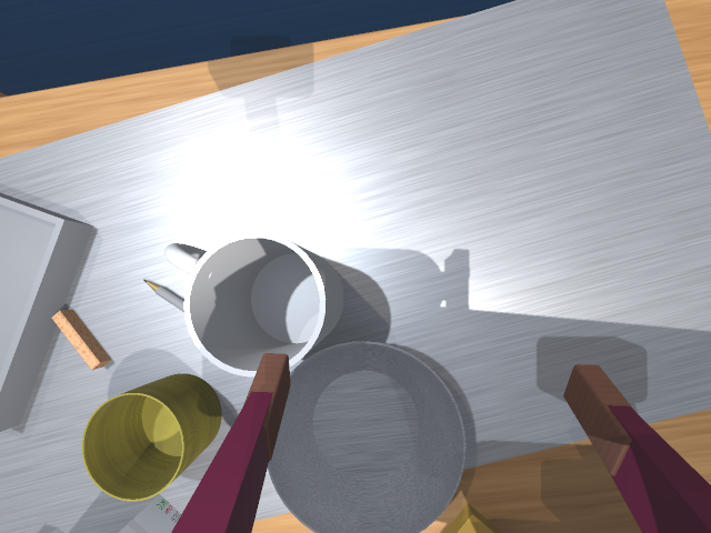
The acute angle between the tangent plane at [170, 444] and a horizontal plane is 0 degrees.
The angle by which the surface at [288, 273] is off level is 0 degrees.
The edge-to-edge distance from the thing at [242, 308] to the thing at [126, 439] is 5.5 cm.
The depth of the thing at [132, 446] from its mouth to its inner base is 5.5 cm.
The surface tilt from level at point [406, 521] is 61 degrees.
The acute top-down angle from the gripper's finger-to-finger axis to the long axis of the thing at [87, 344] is 47 degrees.
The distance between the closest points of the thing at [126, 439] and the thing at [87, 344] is 3.8 cm.
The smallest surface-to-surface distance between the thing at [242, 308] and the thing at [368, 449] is 0.4 cm.
